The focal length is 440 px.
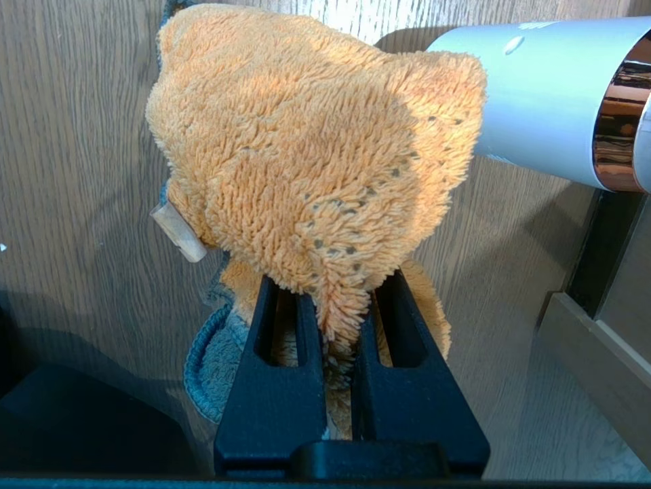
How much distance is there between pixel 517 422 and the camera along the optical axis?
0.494 meters

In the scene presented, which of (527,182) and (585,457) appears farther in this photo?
(585,457)

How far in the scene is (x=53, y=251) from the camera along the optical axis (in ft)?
1.392

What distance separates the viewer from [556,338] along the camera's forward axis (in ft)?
1.364

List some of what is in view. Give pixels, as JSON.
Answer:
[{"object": "orange fuzzy cloth", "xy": [317, 136]}]

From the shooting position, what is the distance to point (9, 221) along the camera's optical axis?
41.0 cm

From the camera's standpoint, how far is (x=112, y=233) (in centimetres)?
41.8

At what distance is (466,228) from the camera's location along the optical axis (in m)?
0.405

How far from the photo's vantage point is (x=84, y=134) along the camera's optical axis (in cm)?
38.1

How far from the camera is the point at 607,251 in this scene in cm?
37.8

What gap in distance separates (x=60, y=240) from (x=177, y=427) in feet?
0.825

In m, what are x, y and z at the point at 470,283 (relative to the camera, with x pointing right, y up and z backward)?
(0.138, -0.037, -0.427)

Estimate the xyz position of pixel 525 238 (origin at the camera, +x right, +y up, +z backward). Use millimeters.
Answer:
(180, 5, -408)

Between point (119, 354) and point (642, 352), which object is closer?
point (642, 352)

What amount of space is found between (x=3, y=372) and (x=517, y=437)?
57.7 cm

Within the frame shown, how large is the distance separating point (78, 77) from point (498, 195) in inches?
14.94

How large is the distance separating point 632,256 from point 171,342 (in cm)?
43.0
